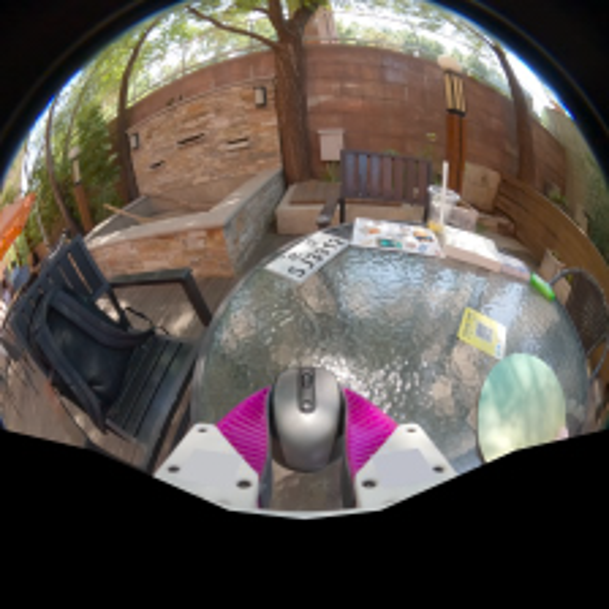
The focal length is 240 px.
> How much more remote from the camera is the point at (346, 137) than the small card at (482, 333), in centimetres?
Around 231.2 cm deeper.
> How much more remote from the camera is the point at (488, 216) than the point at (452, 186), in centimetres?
Around 56.1 cm deeper.
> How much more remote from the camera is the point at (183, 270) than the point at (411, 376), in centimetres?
Around 36.9 cm deeper.
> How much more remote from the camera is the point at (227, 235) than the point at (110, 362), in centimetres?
Around 97.9 cm deeper.
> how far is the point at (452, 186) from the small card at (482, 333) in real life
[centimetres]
I'd say 218.6 cm.
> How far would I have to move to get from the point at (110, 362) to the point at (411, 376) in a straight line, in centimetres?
About 82.6 cm apart.
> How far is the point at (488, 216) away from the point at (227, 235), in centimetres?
~318.0 cm
